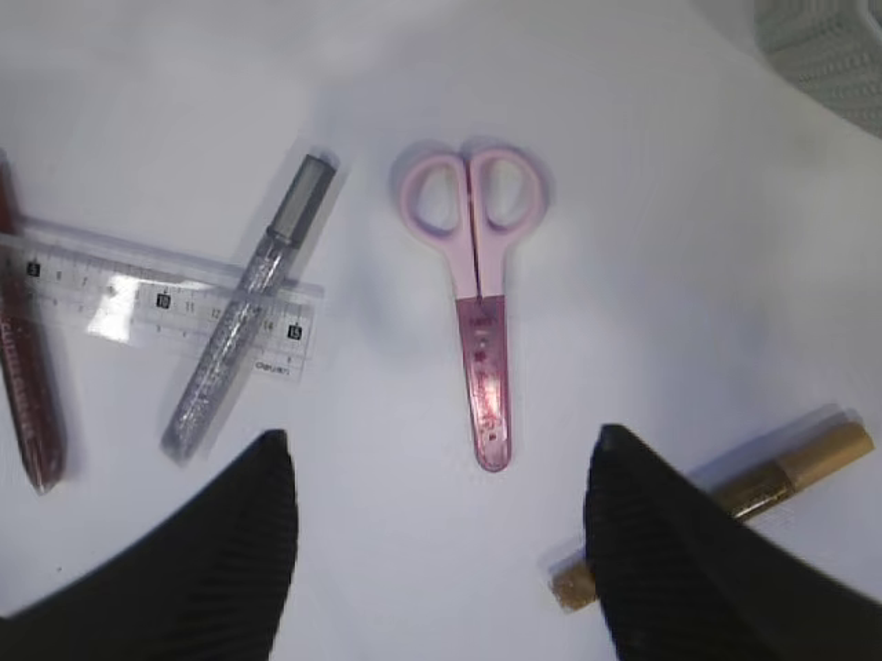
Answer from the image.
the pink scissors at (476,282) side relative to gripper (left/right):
right
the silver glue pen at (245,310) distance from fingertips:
0.153 m
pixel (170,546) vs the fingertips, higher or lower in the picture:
lower
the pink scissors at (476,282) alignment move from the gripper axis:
right by 0.017 m and down by 0.025 m
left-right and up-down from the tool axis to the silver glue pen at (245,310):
left by 0.069 m and down by 0.034 m
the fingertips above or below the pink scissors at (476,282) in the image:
below
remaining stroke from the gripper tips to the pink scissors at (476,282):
0.135 m
